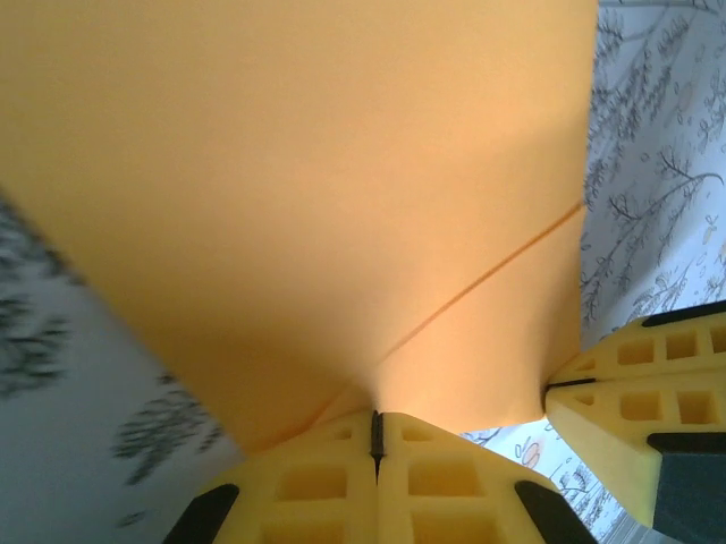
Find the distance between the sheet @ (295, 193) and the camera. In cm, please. Roughly 6.8 cm.
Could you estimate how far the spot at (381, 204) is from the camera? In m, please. Roughly 0.079 m.
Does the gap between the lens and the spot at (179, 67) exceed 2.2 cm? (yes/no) Yes.
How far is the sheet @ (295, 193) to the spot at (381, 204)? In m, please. Roughly 0.017 m.
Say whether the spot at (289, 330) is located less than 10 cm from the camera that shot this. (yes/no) Yes.
